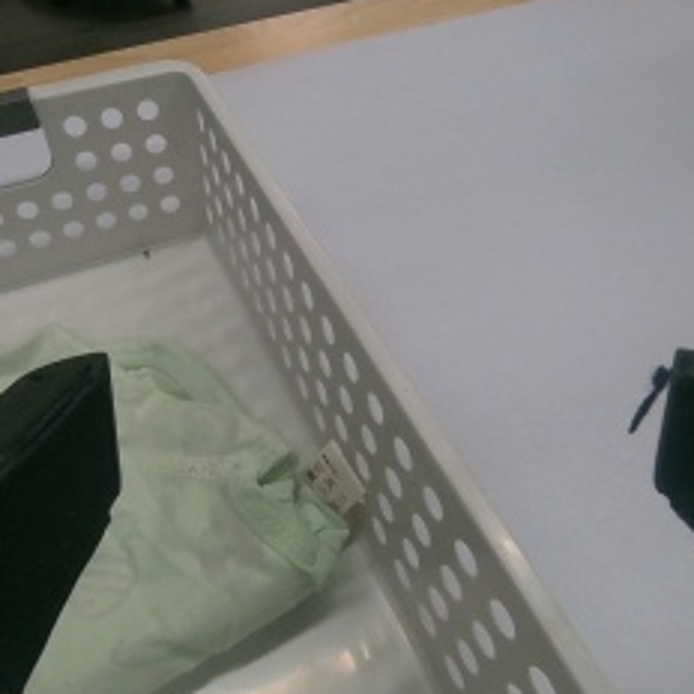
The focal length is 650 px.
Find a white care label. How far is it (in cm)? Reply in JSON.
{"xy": [327, 474], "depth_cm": 21.1}
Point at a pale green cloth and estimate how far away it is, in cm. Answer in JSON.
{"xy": [222, 542], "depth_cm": 19.2}
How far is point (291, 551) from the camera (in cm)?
18.5
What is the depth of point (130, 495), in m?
0.213
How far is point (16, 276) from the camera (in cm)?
29.0
